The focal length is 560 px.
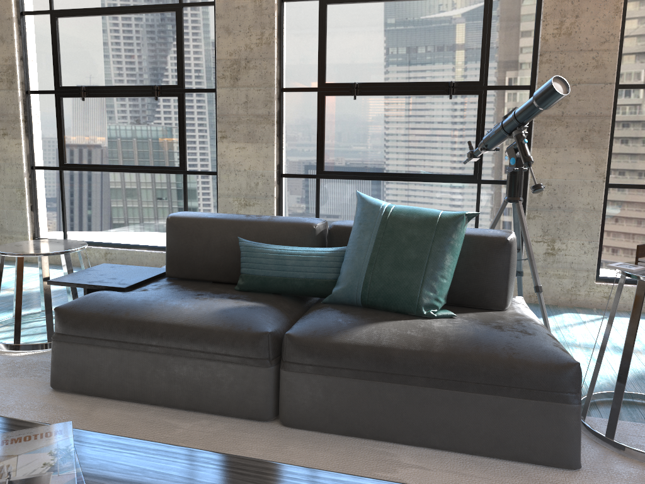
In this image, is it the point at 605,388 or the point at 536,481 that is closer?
the point at 536,481

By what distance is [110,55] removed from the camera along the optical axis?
14.5 ft

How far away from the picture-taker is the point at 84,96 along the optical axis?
4.52 m

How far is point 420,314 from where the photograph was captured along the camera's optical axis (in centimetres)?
211

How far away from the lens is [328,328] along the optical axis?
80.4 inches

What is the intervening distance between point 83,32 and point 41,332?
2602 millimetres

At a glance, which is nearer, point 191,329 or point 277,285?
point 191,329

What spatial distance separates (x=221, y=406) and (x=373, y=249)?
840 millimetres

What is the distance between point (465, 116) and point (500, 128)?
674 millimetres

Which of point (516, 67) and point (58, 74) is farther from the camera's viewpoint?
point (58, 74)

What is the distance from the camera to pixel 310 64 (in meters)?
4.02

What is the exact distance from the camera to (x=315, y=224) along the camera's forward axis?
2.57 m

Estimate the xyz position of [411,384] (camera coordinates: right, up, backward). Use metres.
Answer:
(0.30, -0.48, -1.91)

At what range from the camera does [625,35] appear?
137 inches

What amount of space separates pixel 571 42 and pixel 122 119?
3.32m

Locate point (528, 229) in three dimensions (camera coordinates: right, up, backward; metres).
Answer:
(1.38, 0.09, -3.74)

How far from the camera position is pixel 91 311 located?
227 cm

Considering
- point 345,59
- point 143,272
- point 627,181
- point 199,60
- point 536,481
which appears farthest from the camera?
point 199,60

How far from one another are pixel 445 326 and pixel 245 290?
0.91m

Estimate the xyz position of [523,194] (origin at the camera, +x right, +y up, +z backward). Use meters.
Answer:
(1.36, 0.32, -3.76)

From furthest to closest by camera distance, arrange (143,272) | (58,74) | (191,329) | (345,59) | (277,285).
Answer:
1. (58,74)
2. (345,59)
3. (143,272)
4. (277,285)
5. (191,329)

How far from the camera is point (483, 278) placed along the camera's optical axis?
231 centimetres

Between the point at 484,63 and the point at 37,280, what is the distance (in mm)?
3583
